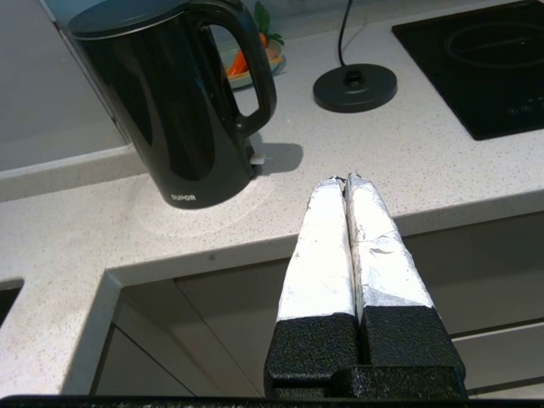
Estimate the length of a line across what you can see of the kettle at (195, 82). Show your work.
True span ~ 16.5 cm
Edges: (121, 123), (262, 47)
Span in pixels = sqrt((262 - 121)**2 + (123 - 47)**2) = 160 px
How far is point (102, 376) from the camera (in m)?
0.410
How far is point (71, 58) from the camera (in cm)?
42.2
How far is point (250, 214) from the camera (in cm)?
44.5
